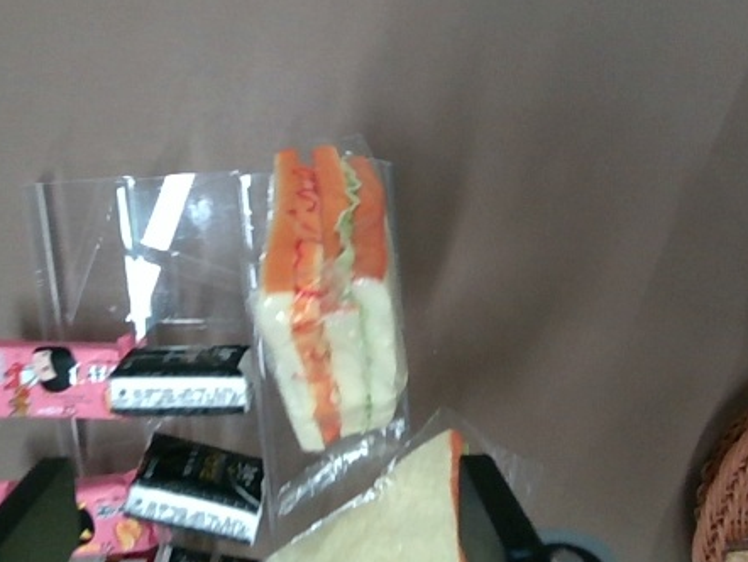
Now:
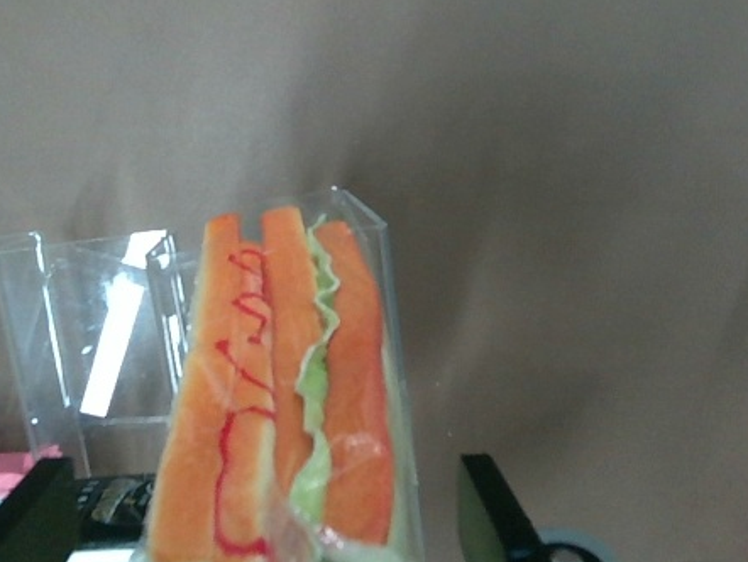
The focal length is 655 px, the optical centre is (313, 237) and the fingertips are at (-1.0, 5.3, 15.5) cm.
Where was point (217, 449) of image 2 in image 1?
[293, 252]
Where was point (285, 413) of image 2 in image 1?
[328, 239]
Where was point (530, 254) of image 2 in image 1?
[502, 209]
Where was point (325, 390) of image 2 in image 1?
[351, 230]
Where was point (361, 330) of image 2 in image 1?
[373, 205]
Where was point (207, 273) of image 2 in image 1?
[279, 178]
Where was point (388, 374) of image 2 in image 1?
[386, 229]
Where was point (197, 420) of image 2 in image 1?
[283, 239]
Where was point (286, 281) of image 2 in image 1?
[328, 183]
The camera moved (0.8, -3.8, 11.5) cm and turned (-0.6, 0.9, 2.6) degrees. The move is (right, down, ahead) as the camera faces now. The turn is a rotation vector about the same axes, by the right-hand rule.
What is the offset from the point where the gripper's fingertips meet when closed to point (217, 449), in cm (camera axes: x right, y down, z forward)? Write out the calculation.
Same point in image 1: (293, 252)
Lens distortion: small
With the camera's turn undone = (293, 252) rotated by (0.6, -0.9, -2.6) degrees = (283, 246)
Shift in y = 246 − 449 = -203 px
Pixels from centre = 246 − 237 = 9 px
Depth = (focal length × move down − pixels from centre × move ahead) / shift = (655 × (-3.8) − 9 × 11.5) / (-203) = (-2489 − 103.5) / (-203) = -2592.5 / (-203) = 12.8 cm
Right of the camera = (x − centre x) × depth / focal length = (217 − 313) × 12.8 / 655 = -1.9 cm
Down from the camera = (y − centre y) × depth / focal length = (449 − 237) × 12.8 / 655 = 4.1 cm
Offset = (right, down, depth) − fingertips = (-1.9, 4.1, 12.8) − (-1.0, 5.3, 15.5) = (-0.9, -1.2, -2.7) cm
Between the fingers? maybe
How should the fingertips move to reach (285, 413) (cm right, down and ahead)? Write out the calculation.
Same point in image 1: (328, 239)
Lens distortion: small
With the camera's turn undone = (328, 239) rotated by (0.6, -0.9, -2.6) degrees = (318, 232)
Shift in y = 232 − 413 = -181 px
Pixels from centre = 232 − 237 = -5 px
Depth = (focal length × move down − pixels from centre × move ahead) / shift = (655 × (-3.8) − (-5) × 11.5) / (-181) = (-2489 − (-57.5)) / (-181) = -2431.5 / (-181) = 13.4 cm
Right of the camera = (x − centre x) × depth / focal length = (285 − 313) × 13.4 / 655 = -0.6 cm
Down from the camera = (y − centre y) × depth / focal length = (413 − 237) × 13.4 / 655 = 3.6 cm
Offset = (right, down, depth) − fingertips = (-0.6, 3.6, 13.4) − (-1.0, 5.3, 15.5) = (0.4, -1.7, -2.1) cm
Between the fingers? no
